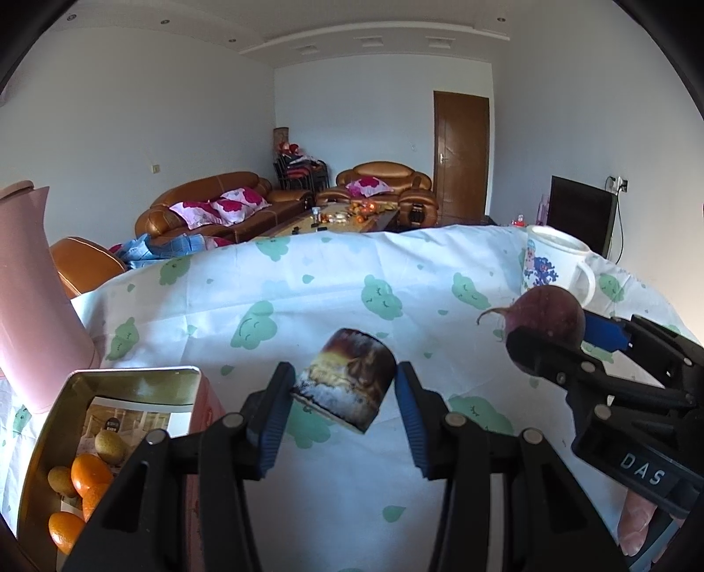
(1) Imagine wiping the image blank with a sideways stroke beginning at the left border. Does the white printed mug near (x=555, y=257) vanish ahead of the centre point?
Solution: No
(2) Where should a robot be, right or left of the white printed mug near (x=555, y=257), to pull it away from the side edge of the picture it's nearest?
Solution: Left
